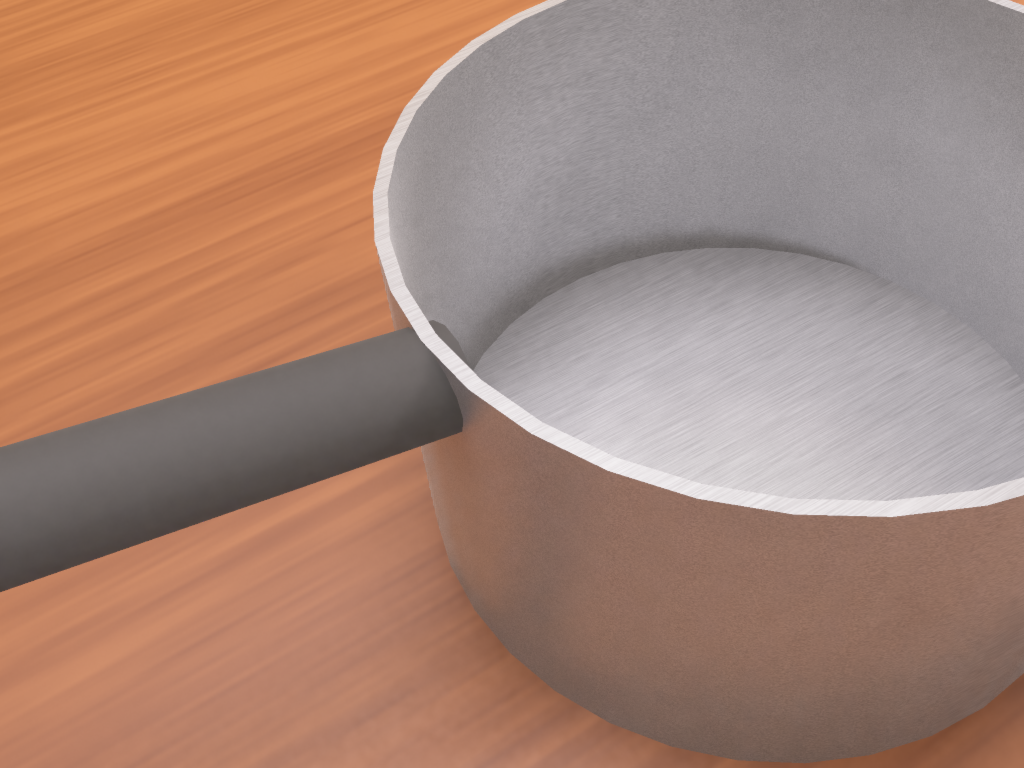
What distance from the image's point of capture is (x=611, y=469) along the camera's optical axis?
18.6 cm

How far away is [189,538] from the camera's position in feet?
0.977

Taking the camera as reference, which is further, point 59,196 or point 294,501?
point 59,196

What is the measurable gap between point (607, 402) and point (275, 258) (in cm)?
12.2

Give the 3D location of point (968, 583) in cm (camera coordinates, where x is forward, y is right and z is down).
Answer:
(19.8, 7.8, 3.4)

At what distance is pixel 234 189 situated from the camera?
39.3cm

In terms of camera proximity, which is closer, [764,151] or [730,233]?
[764,151]

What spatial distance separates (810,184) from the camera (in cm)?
33.2

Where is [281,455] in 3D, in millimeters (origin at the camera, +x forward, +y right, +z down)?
(192, -38, 12)

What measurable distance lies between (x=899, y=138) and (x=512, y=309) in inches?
4.52

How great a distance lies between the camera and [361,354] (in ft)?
0.669

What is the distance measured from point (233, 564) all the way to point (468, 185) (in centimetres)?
11.2

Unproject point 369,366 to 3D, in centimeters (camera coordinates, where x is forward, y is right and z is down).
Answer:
(20.2, -2.5, -0.3)

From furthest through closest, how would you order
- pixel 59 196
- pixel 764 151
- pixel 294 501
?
pixel 59 196 → pixel 764 151 → pixel 294 501

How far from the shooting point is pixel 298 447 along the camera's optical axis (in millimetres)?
194

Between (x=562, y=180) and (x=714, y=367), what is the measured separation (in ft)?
0.218

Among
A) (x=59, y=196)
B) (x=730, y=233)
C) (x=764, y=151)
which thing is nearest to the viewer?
(x=764, y=151)

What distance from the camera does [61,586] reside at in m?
0.290

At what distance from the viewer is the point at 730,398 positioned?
31.4cm

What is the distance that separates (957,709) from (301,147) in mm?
278

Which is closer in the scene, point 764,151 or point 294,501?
point 294,501

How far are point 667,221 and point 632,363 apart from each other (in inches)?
1.94

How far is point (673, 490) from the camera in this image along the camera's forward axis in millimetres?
183
